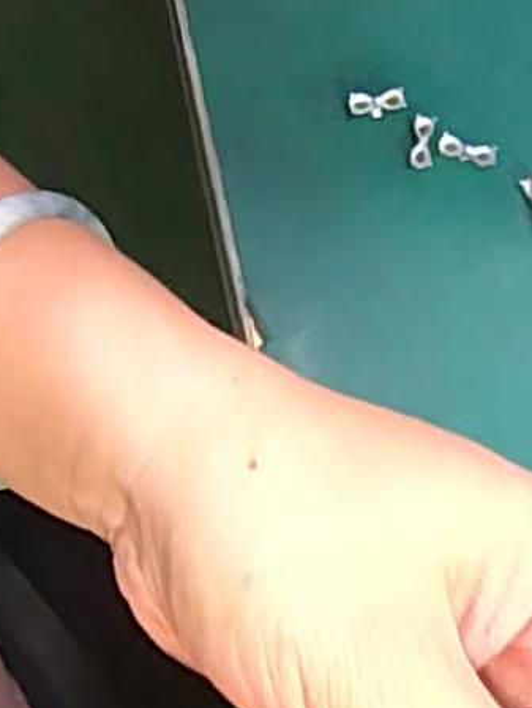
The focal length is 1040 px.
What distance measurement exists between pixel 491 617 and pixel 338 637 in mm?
30

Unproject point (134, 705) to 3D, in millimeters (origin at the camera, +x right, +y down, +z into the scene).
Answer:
(-48, 122, 393)

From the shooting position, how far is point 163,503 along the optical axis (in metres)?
0.18

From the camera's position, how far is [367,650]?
167 mm

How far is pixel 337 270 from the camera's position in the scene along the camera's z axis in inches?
10.63

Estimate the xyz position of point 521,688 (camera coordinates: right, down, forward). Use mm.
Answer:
(42, 55, 192)

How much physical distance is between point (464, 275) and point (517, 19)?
88mm

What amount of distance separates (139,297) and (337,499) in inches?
2.37

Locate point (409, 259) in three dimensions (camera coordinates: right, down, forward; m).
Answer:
(0.037, -0.025, 0.271)

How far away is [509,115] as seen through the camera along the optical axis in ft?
0.95

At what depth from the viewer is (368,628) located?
6.58 inches

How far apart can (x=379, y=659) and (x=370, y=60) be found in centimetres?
17.7

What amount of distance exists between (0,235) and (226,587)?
0.09 metres

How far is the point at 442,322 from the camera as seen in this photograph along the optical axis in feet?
0.87

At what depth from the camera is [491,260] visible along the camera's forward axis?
0.27m

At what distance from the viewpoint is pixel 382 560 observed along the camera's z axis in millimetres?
171

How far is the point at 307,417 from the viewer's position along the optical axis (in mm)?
184
